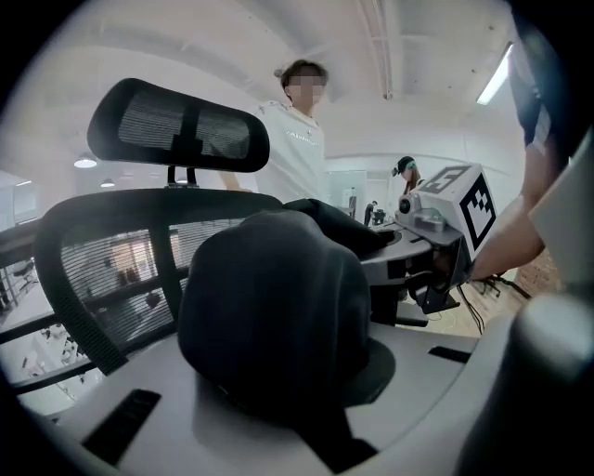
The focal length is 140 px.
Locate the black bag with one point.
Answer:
[268, 306]

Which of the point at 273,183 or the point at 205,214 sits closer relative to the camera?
the point at 205,214

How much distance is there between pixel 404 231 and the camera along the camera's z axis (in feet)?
0.47

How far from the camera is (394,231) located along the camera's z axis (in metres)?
0.15

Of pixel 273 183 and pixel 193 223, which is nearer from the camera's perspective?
pixel 193 223

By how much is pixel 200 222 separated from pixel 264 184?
394 mm

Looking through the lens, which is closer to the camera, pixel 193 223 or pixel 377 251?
pixel 377 251

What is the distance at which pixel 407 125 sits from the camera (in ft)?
5.92

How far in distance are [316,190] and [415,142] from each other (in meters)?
2.89

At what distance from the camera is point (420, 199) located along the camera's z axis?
13.3 centimetres

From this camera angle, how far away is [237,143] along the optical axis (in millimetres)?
280

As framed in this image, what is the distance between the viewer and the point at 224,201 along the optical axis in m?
0.28

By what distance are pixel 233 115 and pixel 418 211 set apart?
0.41 metres

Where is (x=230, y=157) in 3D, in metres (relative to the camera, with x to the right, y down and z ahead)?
(-0.156, -0.189, 0.281)

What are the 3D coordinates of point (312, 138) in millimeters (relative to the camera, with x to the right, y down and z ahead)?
(77, -530, 652)

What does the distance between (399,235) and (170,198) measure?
356 mm

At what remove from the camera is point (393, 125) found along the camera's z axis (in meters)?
1.95

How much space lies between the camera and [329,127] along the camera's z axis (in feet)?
8.53
